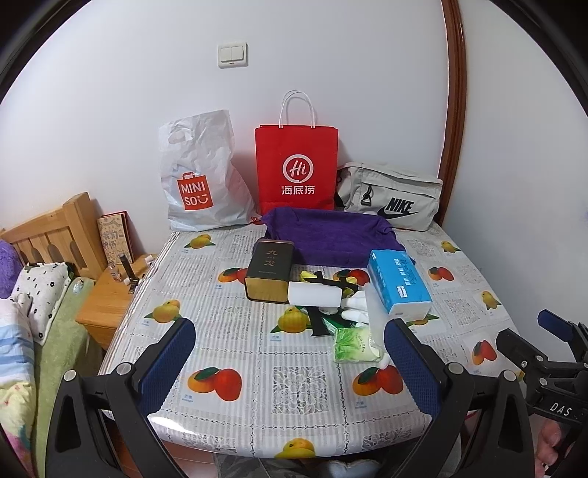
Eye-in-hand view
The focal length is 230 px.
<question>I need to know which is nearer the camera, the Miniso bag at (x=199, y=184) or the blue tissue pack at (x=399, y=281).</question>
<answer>blue tissue pack</answer>
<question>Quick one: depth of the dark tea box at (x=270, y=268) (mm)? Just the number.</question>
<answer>405</answer>
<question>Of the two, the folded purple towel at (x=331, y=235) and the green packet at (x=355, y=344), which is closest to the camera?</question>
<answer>green packet</answer>
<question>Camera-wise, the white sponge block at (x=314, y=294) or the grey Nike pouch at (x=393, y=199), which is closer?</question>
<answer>white sponge block</answer>
